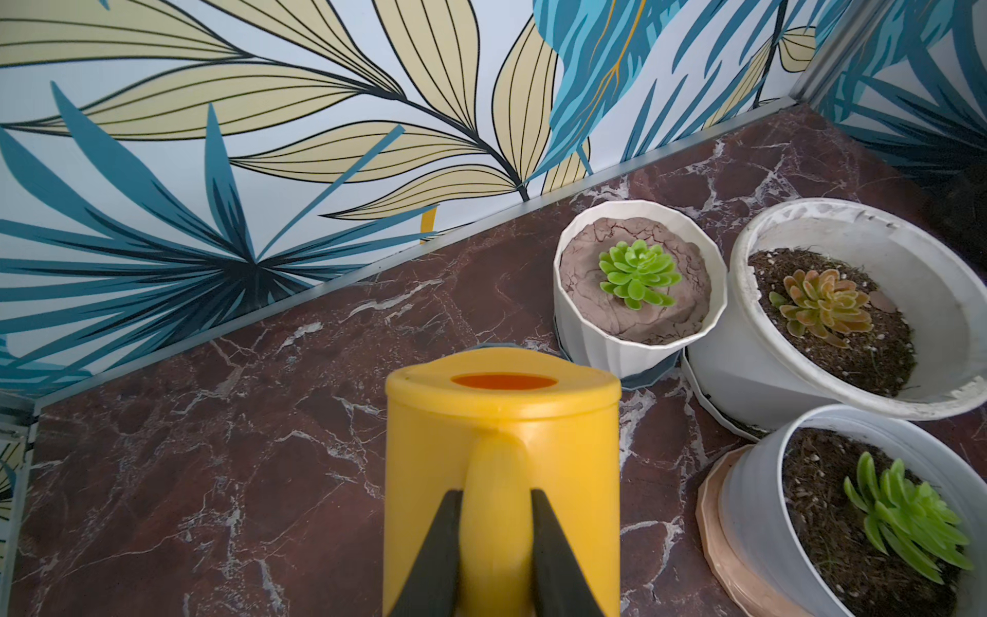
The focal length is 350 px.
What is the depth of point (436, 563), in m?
0.066
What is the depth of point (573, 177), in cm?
54.6
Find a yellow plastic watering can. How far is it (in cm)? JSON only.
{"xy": [501, 491], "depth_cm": 7.7}
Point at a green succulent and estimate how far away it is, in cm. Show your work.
Pixel: (635, 266)
Endpoints: (607, 278), (675, 270)
Span in the image = √((675 - 607)² + (278 - 270)²) = 68 px
Real span ≈ 6.4 cm
Depth = focal length × real span / span in the image = 350 × 6.4 / 68 = 32.9 cm
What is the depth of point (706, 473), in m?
0.323
